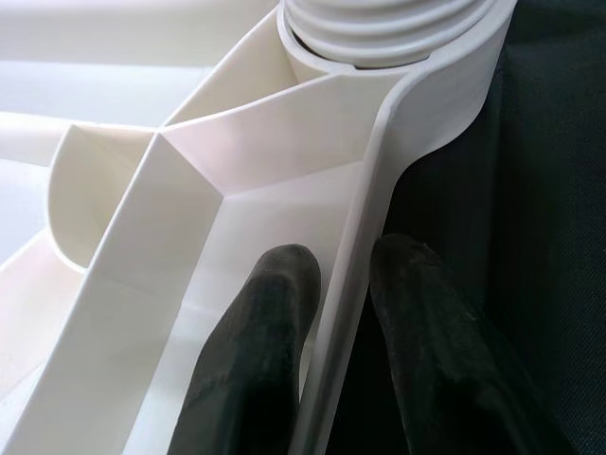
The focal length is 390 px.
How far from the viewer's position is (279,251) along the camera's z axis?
0.10m

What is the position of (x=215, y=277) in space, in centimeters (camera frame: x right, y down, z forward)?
(-3.3, 1.9, 13.7)

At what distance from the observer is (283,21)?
11.3cm

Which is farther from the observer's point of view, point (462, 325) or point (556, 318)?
point (556, 318)

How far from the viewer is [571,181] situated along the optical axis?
0.12m

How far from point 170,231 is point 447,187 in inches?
3.56

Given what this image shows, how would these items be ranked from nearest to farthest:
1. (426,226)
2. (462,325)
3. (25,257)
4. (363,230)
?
1. (462,325)
2. (363,230)
3. (426,226)
4. (25,257)

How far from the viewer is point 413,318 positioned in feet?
0.22

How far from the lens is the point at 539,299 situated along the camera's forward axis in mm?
103

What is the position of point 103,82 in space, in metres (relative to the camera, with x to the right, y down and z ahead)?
(-0.101, -0.069, 0.191)

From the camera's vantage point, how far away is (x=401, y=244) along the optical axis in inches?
3.45

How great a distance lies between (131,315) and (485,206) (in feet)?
0.37

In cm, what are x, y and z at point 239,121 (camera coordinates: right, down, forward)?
(-2.1, -3.0, 11.5)

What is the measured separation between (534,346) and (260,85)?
114 mm

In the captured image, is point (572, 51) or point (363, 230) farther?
point (572, 51)

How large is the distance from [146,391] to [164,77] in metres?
0.14

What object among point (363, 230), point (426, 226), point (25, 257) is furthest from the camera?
point (25, 257)

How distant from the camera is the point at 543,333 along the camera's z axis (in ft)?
0.33

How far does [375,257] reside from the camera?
9.3 cm

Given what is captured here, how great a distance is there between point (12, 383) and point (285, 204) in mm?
117

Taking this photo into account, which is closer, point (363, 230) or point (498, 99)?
point (363, 230)

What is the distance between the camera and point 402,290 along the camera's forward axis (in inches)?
2.87

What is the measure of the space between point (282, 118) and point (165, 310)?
0.07m
